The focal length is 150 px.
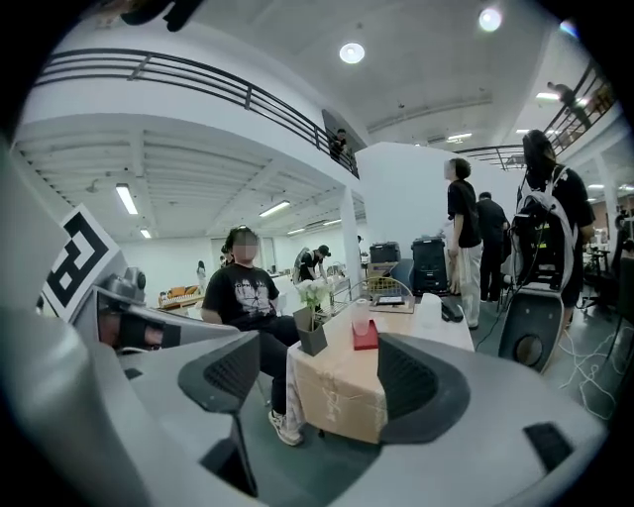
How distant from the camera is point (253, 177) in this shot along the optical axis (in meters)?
2.431

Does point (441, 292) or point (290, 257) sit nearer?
point (441, 292)

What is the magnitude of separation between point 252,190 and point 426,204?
3451mm

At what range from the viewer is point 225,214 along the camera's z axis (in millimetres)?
3346

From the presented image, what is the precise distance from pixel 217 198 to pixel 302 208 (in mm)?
2221

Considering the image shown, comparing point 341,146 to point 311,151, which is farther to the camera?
point 341,146

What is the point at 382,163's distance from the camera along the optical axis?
3.075 m

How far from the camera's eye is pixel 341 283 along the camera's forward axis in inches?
101.03

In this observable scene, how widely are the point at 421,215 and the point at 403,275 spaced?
1.947 m

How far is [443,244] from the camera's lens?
212.4 centimetres

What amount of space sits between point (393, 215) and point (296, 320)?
3264mm

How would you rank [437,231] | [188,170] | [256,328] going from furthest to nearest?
1. [437,231]
2. [188,170]
3. [256,328]

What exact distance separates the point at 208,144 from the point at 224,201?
6.031 ft

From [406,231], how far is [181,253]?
257.03 inches

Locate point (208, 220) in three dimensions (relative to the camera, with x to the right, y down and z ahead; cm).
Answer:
(-323.2, -112.4, 380.0)

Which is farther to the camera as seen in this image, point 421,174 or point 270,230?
point 270,230

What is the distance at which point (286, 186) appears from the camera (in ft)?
9.823

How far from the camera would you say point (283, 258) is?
579.3 cm

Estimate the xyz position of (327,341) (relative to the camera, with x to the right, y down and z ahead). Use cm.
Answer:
(4.0, 33.3, 55.3)

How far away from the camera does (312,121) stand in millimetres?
2550

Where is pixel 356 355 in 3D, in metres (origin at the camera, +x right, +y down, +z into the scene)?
(0.128, 0.323, 0.434)

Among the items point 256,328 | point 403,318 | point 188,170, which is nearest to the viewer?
point 403,318

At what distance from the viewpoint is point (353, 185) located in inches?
127.28
